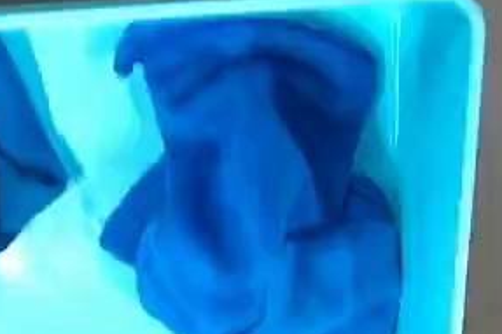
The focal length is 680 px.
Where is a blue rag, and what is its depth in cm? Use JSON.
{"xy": [261, 249], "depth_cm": 28.7}
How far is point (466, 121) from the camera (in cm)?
22.8
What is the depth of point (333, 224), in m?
0.31
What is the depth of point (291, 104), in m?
0.28
